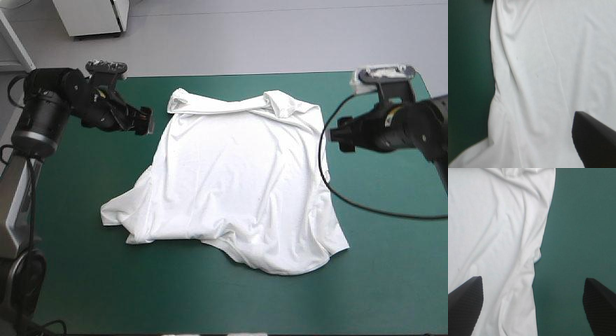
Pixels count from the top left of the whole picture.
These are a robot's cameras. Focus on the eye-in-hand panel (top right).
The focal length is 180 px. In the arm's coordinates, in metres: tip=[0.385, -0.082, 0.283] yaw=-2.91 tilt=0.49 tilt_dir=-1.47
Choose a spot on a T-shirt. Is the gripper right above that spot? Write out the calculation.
T-shirt: pixel (555, 82)
Going straight down, the gripper lands at: (501, 108)
Gap right in the picture ≈ 0.103 m
Gap up in the picture ≈ 0.045 m
Picture right, in the arm's axes = (cos(yaw), sin(yaw)) = (cos(-2.91), sin(-2.91)) = (-0.973, -0.230)
Picture up, in the arm's axes = (-sin(yaw), cos(yaw)) = (0.230, -0.973)
Move = gap right * picture right + gap up * picture up = 0.103 * (-0.973, -0.230) + 0.045 * (0.230, -0.973) = (-0.090, -0.067) m
Target = tip + move = (0.385, -0.082) + (-0.090, -0.067) = (0.295, -0.149) m
Length of the move = sqrt((-0.090)^2 + (-0.067)^2) = 0.112 m
Lined up (within 0.02 m)? 0.112 >= 0.02, so no
